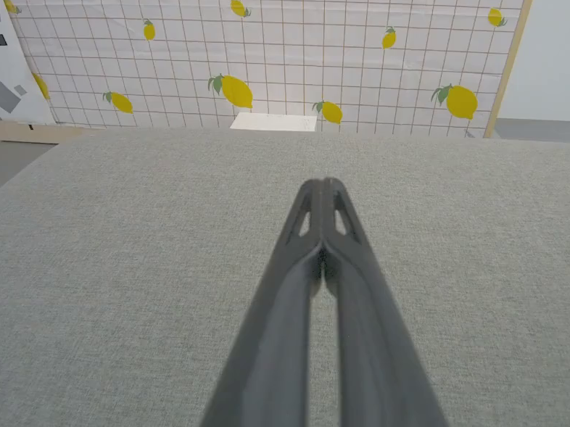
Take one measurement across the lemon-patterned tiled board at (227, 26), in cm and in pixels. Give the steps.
Physical span ≈ 125.4 cm
Edge pixels: (15, 26), (516, 26)
Apparent span = 516 - 15 = 501 px
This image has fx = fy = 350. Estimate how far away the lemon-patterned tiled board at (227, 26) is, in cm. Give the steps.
Distance = focal length * physical span / apparent span = 350 * 125.4 / 501 = 87.6 cm
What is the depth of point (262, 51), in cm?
88.4
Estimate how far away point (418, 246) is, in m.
0.271
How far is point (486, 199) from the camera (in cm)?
31.9
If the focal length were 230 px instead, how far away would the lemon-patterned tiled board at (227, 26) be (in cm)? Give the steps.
Distance = focal length * physical span / apparent span = 230 * 125.4 / 501 = 57.6 cm
